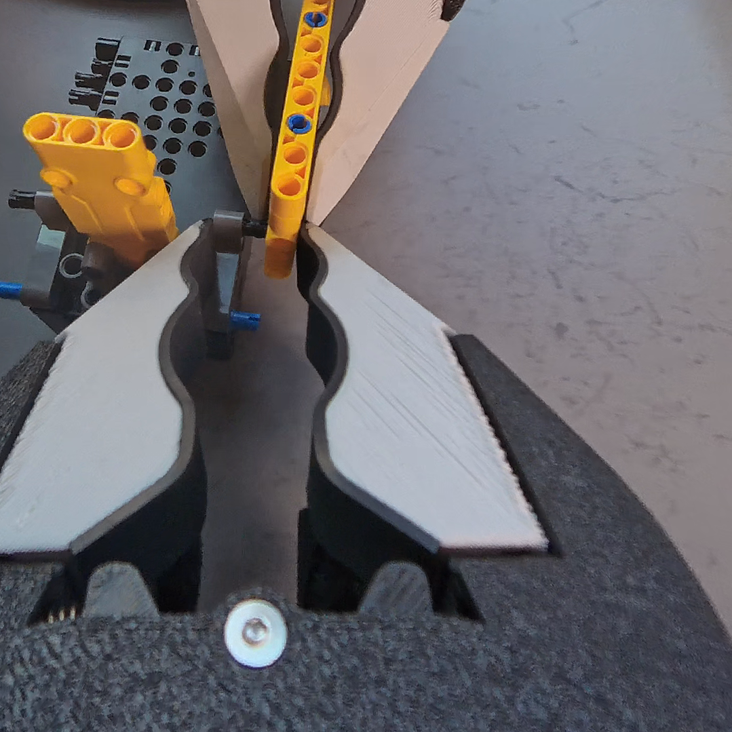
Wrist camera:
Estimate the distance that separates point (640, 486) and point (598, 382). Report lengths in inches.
approximately 1.2 in
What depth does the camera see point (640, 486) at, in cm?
approximately 17.7 cm
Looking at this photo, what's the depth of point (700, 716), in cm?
approximately 6.2 cm
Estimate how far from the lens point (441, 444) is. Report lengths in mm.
approximately 82 mm
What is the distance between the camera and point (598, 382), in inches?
approximately 7.2 in
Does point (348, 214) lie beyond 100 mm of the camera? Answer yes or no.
yes
